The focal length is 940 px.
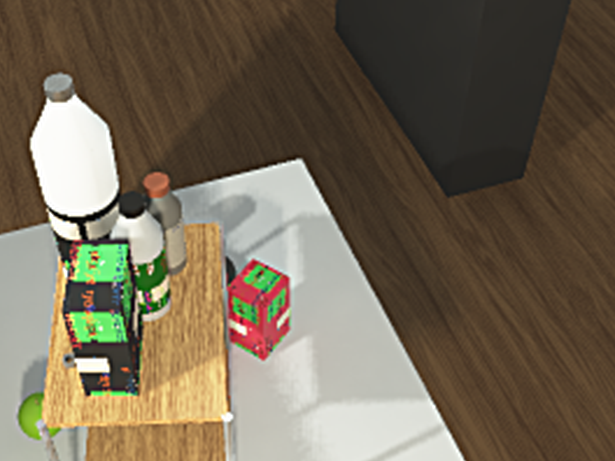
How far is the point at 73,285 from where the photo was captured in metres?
0.957

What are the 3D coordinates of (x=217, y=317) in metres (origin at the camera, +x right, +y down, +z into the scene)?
(-0.109, 0.107, 1.137)

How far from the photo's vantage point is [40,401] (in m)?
1.308

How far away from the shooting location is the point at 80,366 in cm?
100.9

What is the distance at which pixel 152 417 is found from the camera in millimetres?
1040

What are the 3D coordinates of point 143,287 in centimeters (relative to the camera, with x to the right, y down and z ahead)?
(-19.2, 6.8, 108.1)

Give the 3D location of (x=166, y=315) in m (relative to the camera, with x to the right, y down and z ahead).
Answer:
(-0.172, 0.105, 1.137)

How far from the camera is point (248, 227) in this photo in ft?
5.359

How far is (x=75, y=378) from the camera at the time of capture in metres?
1.071

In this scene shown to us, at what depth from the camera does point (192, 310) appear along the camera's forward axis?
114.3 cm

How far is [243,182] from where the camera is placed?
170.6 cm

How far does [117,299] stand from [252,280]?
45.0cm

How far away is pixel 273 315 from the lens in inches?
55.00
